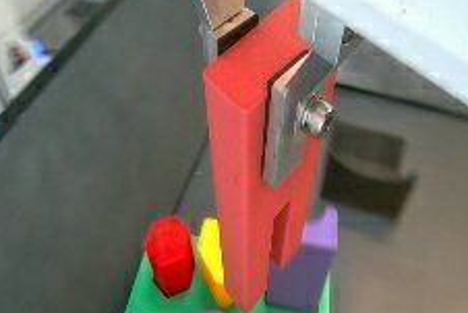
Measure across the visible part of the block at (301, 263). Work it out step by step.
Real size ≈ 9.7 cm
Endpoints: (288, 308), (315, 221)
Size in pixels = √((315 − 288)² + (308 − 221)²) = 91 px
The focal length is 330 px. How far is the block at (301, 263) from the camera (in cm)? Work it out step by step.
Distance = focal length × real size ÷ size in pixels = 330 × 9.7 ÷ 91 = 35.2 cm
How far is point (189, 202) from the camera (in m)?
0.514
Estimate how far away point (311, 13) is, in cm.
10.1
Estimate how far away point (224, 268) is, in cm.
23.0
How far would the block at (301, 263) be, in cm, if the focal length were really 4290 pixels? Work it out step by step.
Distance = focal length × real size ÷ size in pixels = 4290 × 9.7 ÷ 91 = 457.3 cm
